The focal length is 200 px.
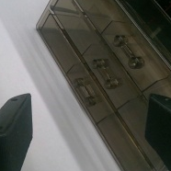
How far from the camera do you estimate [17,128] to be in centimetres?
7.4

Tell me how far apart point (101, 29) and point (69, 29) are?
0.044m

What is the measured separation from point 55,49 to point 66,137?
0.113 metres

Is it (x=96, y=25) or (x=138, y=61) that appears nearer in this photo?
(x=138, y=61)

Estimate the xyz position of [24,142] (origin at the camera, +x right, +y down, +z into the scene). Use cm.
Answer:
(-2.6, 2.4, 8.2)

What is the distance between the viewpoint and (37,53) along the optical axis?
0.243 metres

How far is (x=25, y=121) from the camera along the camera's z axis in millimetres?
84

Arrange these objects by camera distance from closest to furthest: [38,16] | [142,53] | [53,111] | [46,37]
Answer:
[142,53]
[53,111]
[46,37]
[38,16]

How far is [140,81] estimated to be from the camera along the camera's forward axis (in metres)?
0.187

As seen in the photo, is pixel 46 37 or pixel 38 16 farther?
pixel 38 16

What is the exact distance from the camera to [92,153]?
0.204 meters

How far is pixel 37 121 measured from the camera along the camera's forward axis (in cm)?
18.6

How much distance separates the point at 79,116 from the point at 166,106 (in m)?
0.144

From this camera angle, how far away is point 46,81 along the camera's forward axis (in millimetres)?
224

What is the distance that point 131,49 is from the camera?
0.188 m

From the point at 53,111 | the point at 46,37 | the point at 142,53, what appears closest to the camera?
the point at 142,53

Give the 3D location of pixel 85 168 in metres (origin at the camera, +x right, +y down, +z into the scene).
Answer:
(0.000, 0.080, 0.188)

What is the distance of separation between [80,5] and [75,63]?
6.2 cm

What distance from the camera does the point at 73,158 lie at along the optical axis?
0.611 feet

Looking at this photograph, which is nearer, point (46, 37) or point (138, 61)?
point (138, 61)

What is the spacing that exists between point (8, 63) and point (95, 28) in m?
0.097

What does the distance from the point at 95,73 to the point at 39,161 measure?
0.105 m

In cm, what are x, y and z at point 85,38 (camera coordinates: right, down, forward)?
(0.0, -5.1, 21.9)
